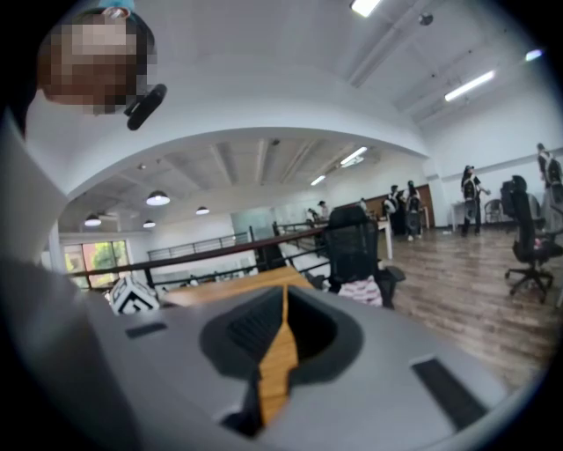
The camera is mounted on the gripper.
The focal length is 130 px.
**farther from camera: the spot at pixel (346, 221) or the spot at pixel (274, 163)?
[A] the spot at pixel (346, 221) [B] the spot at pixel (274, 163)**
B

**In three-dimensional space, how far apart are the spot at pixel (295, 210) and the spot at pixel (223, 294)?
[A] 1184 cm [B] 4217 cm [C] 627 cm [D] 2234 cm**
C

**I'd like the distance from the camera to the spot at pixel (223, 294).
[A] 69 cm [B] 151 cm [C] 330 cm [D] 32 cm**
A

**what is distance of the spot at pixel (259, 114) to the camera
[A] 126 cm [B] 32 cm [C] 64 cm**
A

**What's the distance from my viewpoint to the spot at pixel (295, 210)?
[A] 682 cm [B] 228 cm [C] 394 cm [D] 1181 cm**
A

**Depth estimate for the spot at pixel (337, 198), please.
[A] 622 cm [B] 407 cm**
A

**Find the depth of the spot at pixel (193, 266).
[A] 2635 cm [B] 874 cm [C] 503 cm [D] 1518 cm**
C

**Based on this photo, what's the distance between the spot at pixel (274, 163) and the spot at pixel (259, 114)?
[A] 416 cm [B] 750 cm**
A

